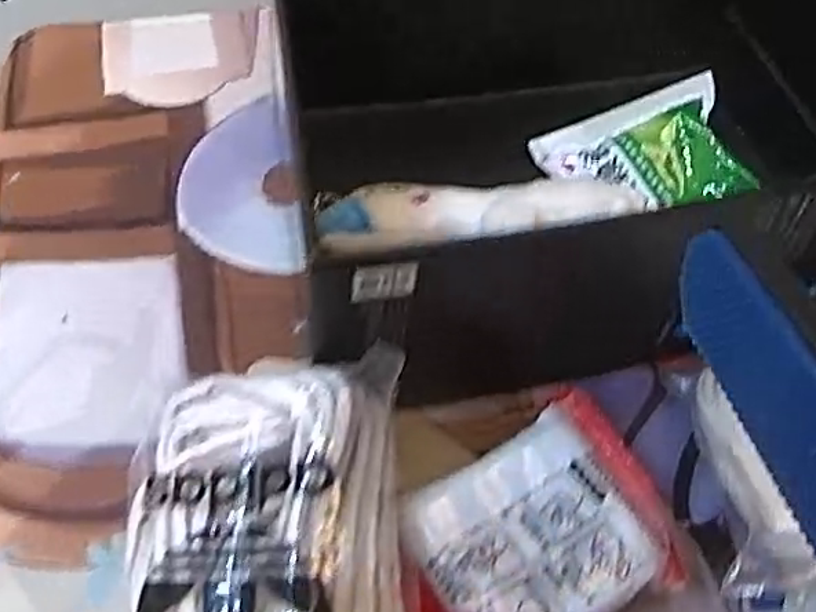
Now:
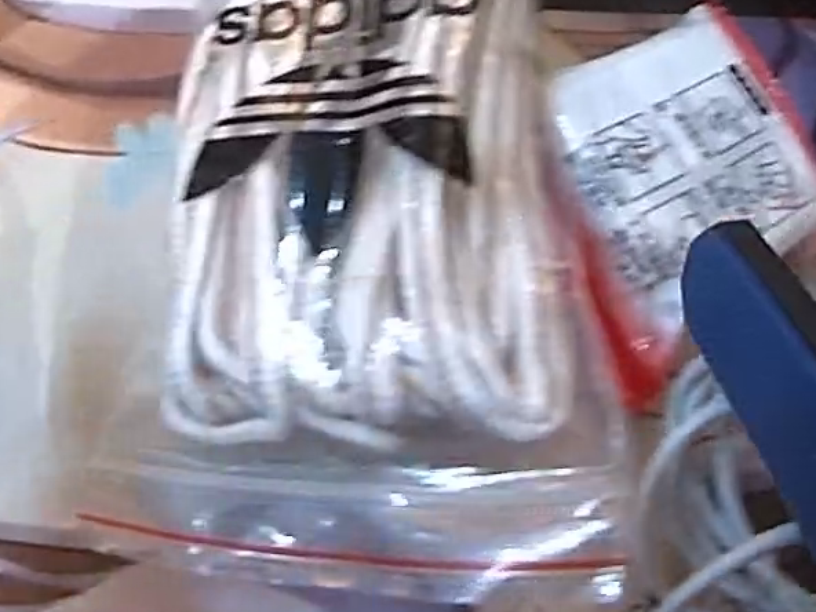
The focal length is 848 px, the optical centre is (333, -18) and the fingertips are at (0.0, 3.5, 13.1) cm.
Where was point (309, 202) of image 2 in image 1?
out of view
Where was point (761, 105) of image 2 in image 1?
[598, 491]
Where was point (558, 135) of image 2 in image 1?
[418, 548]
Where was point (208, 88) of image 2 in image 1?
[145, 540]
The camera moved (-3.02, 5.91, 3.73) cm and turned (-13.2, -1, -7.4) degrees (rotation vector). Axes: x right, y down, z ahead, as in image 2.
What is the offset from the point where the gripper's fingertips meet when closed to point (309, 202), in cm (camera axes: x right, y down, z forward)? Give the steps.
In image 1: out of view, so can't triangulate
Estimated depth ≈ 11.6 cm
Right of the camera = (x − centre x) × depth ÷ focal length = (309 − 333) × 11.6 ÷ 848 = -0.3 cm
Down from the camera = (y − centre y) × depth ÷ focal length = (202 − (-18)) × 11.6 ÷ 848 = 3.0 cm
From the fingertips = (right, down, depth) − fingertips = (-0.3, 3.0, 11.6) − (0.0, 3.5, 13.1) = (-0.3, -0.5, -1.5) cm
If I closed now, would that point be between the fingertips? yes
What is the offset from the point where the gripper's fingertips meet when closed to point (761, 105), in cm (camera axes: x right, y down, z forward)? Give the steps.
In image 1: (598, 491)
Lens distortion: significant, but it mostly cancels in the depth
Without the rotation = (598, 491) rotated by (13.2, 1, 7.4) degrees = (537, 282)
Parallax in x = 537 − 761 = -224 px
Pixels from centre = 537 − 333 = 204 px
Depth = (focal length × move right − pixels from centre × move ahead) ÷ parallax = (848 × (-3.02) − 204 × 3.73) ÷ (-224) = (-2560.96 − 760.92) ÷ (-224) = -3321.88 ÷ (-224) = 14.8 cm
Right of the camera ≈ 8.3 cm
Down from the camera ≈ 2.4 cm
From the fingertips = (right, down, depth) − fingertips = (8.3, 2.4, 14.8) − (0.0, 3.5, 13.1) = (8.3, -1.1, 1.7) cm
If I closed now, would that point be between the fingertips? no
